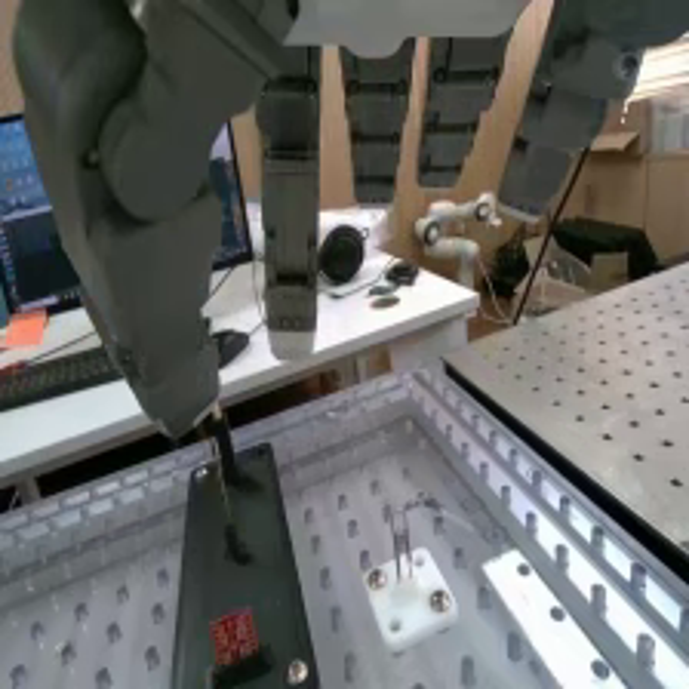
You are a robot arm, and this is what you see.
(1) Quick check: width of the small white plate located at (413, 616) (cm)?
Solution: 3.9 centimetres.
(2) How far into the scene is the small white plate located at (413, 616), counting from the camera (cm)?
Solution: 20.9 centimetres.
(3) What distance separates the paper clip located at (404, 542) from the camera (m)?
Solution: 0.257 metres.
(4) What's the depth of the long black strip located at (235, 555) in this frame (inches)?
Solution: 10.4 inches.
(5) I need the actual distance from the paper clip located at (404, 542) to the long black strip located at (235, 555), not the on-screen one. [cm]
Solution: 10.6 centimetres.
